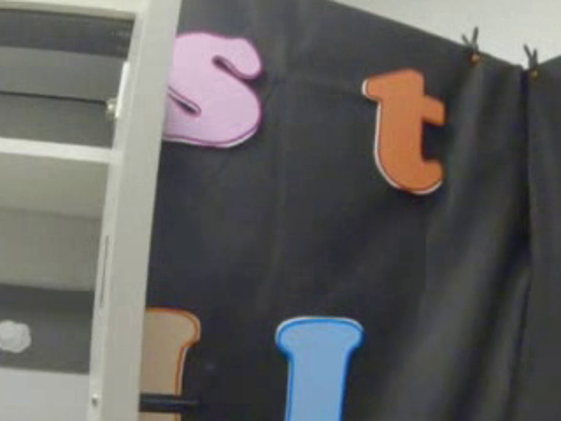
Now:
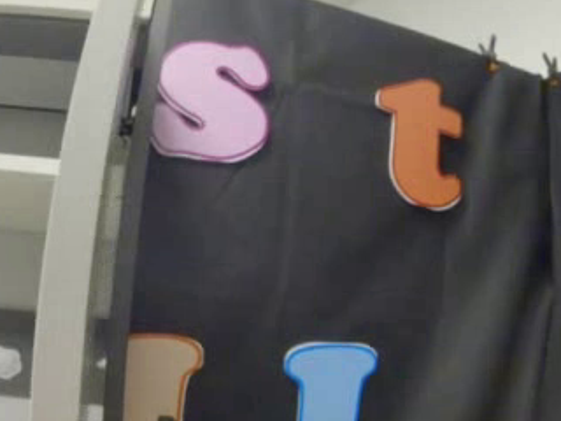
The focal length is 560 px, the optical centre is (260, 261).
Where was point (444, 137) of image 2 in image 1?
[427, 125]
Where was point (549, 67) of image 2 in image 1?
[529, 59]
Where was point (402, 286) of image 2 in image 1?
[386, 266]
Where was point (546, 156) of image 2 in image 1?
[524, 145]
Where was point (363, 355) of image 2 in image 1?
[350, 330]
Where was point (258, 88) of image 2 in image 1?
[251, 77]
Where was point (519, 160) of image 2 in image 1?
[499, 148]
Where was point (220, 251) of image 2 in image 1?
[215, 232]
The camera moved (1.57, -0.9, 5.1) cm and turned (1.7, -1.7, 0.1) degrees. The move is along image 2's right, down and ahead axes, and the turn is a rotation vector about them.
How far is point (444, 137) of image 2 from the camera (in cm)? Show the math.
In image 1: (427, 125)
Lens distortion: too large to triangulate
Depth by eye: about 93.0 cm
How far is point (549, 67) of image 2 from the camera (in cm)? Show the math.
In image 1: (529, 59)
Lens distortion: too large to triangulate
Depth by eye: about 98.4 cm
